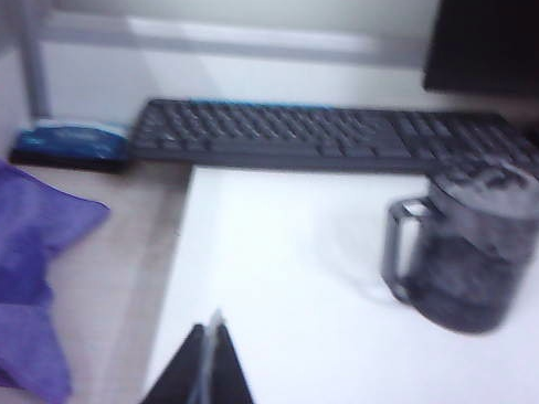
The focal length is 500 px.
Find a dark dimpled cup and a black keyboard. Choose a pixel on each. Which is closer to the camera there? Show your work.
Dark dimpled cup: pixel (484, 215), depth ≈ 30.3 cm
Black keyboard: pixel (228, 134), depth ≈ 53.9 cm
Compare the depths: 30.3 < 53.9
Closer to the camera: dark dimpled cup
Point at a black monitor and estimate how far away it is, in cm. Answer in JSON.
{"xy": [520, 28], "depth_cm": 49.7}
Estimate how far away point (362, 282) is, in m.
0.384
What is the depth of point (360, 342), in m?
0.332
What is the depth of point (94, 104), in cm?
64.1
